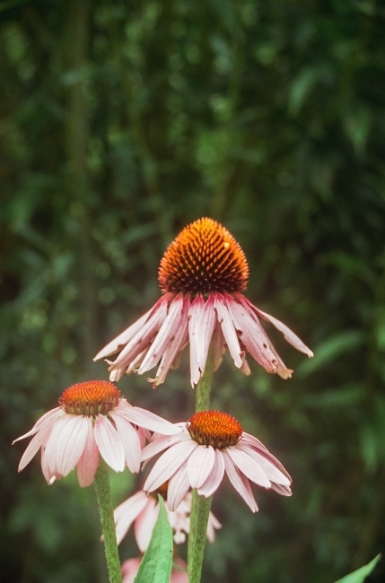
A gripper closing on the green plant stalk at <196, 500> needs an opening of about 0.6 cm.
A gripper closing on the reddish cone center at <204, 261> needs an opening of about 3.6 cm.
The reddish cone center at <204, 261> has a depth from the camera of 42.7 cm.
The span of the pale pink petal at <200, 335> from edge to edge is 0.9 cm.
